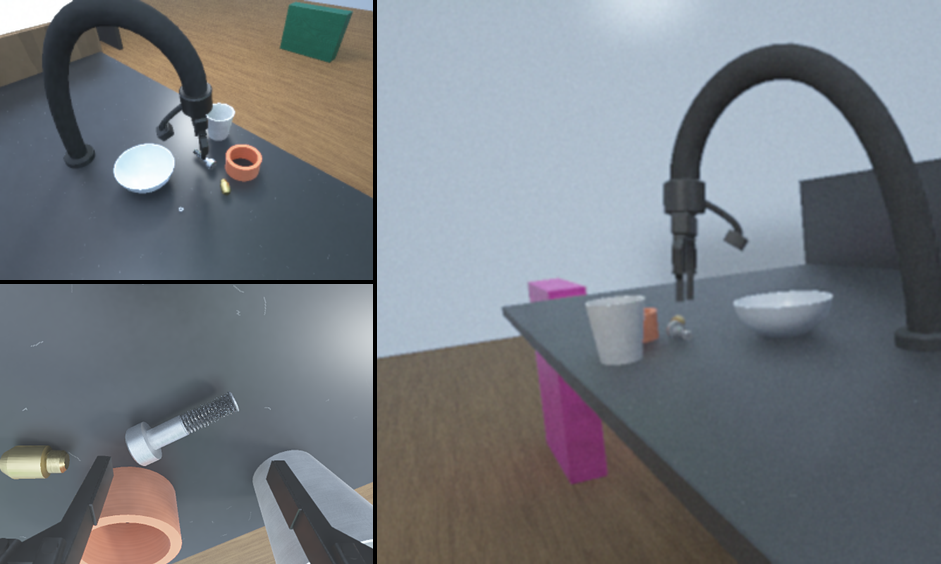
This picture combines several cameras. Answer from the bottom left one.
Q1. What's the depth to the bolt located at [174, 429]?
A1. around 15.7 centimetres

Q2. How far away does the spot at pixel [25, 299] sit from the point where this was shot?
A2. around 12.0 centimetres

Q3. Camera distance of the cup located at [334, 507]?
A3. around 15.6 centimetres

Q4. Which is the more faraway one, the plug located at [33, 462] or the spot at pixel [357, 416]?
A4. the spot at pixel [357, 416]

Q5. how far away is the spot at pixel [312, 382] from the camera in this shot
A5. around 17.8 centimetres

